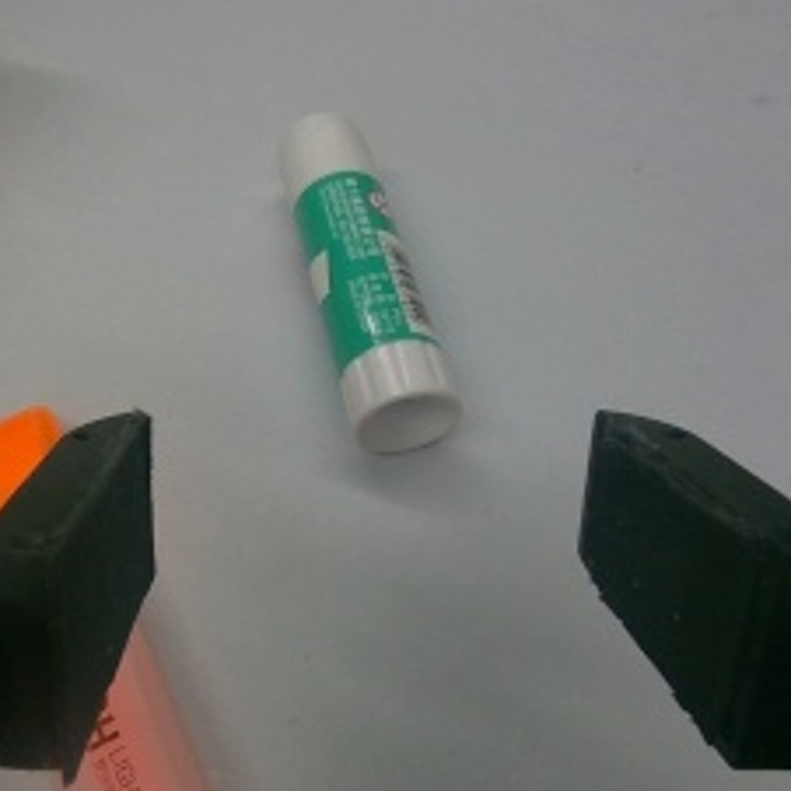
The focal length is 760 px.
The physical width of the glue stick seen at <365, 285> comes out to two centimetres.
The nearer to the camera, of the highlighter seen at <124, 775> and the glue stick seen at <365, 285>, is the highlighter.
